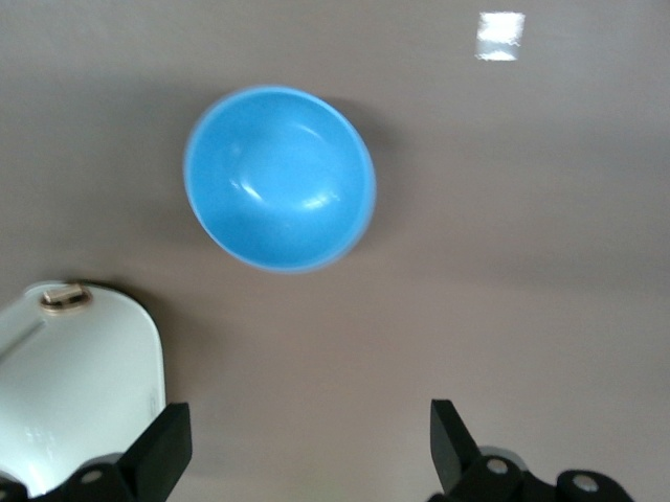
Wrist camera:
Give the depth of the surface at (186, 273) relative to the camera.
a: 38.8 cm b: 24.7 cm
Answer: a: 38.8 cm
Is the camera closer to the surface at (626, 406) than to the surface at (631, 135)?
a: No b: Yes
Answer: a: No
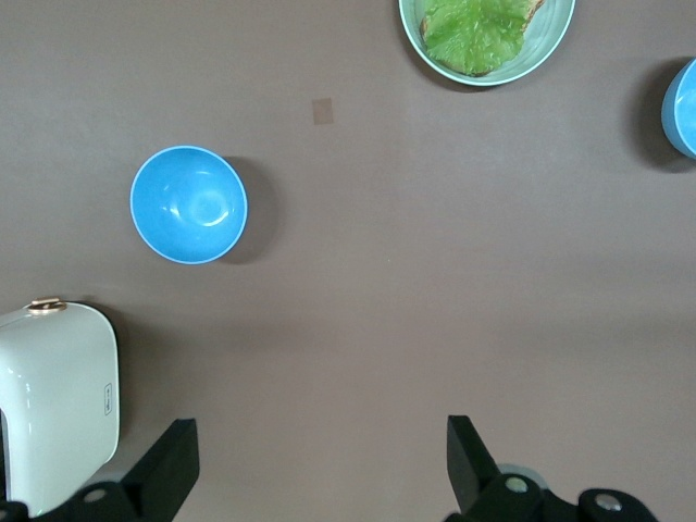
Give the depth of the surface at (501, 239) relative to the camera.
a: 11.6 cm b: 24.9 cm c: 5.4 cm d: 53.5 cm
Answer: d: 53.5 cm
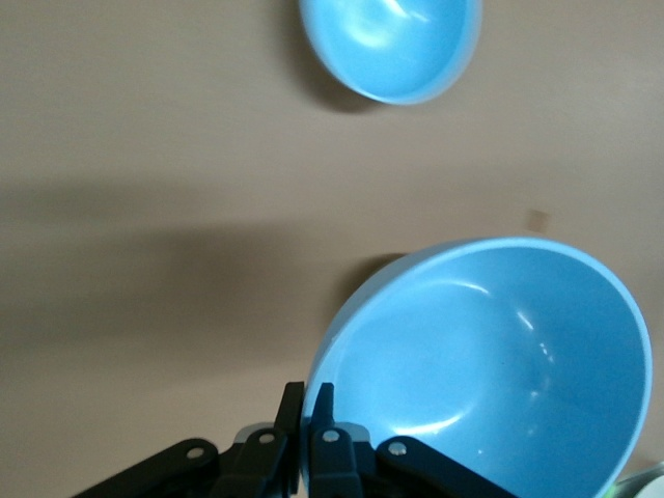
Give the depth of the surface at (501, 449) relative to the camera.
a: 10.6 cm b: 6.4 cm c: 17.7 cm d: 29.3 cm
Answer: c: 17.7 cm
